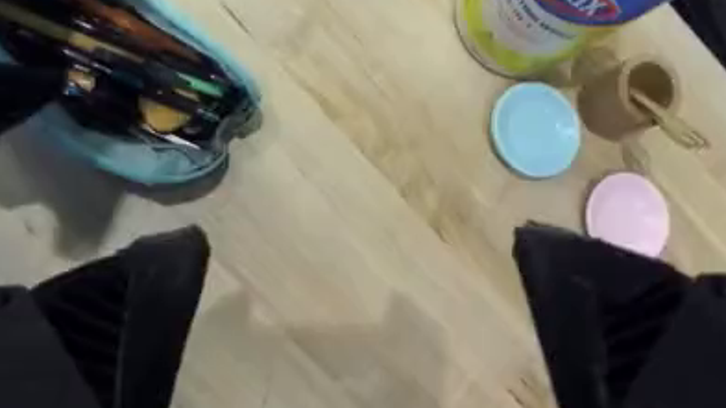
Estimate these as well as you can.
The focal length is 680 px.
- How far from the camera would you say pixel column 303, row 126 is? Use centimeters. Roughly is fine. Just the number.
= 52
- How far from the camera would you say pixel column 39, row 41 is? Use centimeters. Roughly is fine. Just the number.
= 44
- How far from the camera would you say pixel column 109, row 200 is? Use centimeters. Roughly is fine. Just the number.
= 48
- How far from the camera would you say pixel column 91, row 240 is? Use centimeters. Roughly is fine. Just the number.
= 47
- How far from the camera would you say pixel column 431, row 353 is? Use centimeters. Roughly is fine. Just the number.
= 52
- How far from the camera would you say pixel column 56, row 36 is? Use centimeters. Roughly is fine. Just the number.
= 44
